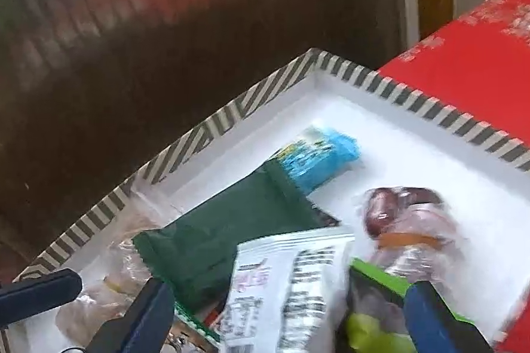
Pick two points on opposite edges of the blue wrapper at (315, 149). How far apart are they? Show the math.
Real span: about 3.6 cm
Edge pixels: (302, 132), (335, 175)
Span in the image = sqrt((335 - 302)^2 + (175 - 132)^2) = 54 px
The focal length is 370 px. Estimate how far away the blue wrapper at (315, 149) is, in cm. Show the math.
Distance from the camera = focal length * real span / span in the image = 370 * 3.6 / 54 = 24.7 cm
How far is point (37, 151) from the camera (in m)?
0.348
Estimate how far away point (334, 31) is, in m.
0.543
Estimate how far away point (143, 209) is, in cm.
22.3
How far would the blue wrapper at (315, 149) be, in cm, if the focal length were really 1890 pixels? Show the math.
Distance from the camera = focal length * real span / span in the image = 1890 * 3.6 / 54 = 126.0 cm
